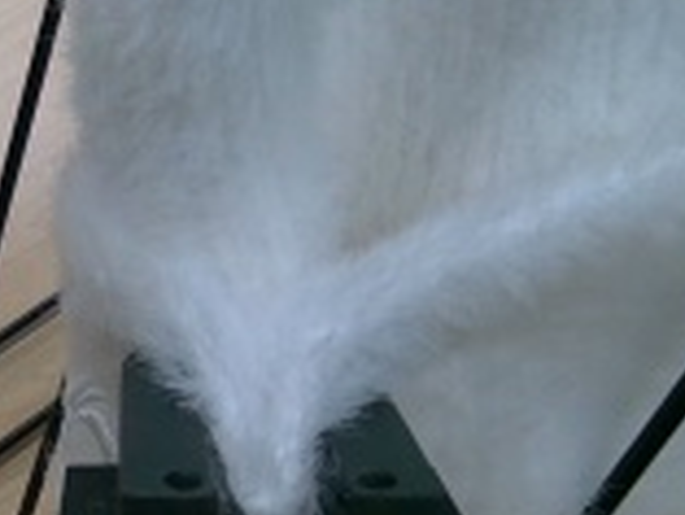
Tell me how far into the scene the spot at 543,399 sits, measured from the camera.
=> About 11.0 cm from the camera.
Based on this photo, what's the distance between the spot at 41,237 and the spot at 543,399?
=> It comes to 22.0 cm.
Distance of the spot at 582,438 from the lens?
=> It's 11.7 cm away.
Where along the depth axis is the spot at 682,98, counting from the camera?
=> Estimated at 10.9 cm.
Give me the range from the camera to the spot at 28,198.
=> Estimated at 30.6 cm.
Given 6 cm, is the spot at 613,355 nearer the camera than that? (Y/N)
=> N
